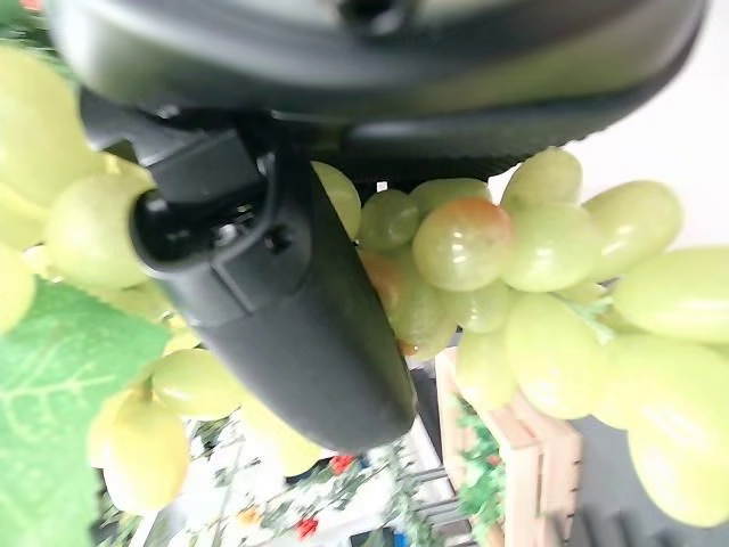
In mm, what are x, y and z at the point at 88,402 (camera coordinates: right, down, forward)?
(-62, 27, 77)

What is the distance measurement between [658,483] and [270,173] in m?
0.104

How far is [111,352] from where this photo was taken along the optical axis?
0.079 meters

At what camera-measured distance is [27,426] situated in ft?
0.223

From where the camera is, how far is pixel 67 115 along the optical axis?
2.73 inches

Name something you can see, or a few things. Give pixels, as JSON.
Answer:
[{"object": "grapes", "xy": [535, 252]}]

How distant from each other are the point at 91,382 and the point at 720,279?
14.1cm

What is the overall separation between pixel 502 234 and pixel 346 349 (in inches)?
1.82

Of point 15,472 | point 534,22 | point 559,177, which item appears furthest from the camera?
point 559,177

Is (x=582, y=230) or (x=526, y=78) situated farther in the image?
(x=582, y=230)

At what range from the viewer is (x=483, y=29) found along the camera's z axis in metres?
0.038

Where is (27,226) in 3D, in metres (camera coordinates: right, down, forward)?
(-0.074, -0.013, 0.075)

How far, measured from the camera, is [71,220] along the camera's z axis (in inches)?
2.77

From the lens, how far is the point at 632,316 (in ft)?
0.281

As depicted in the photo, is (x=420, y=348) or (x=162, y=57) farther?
(x=420, y=348)

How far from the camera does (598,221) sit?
0.090 meters

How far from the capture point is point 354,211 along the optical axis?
9.2 cm

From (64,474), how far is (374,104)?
9.5 cm
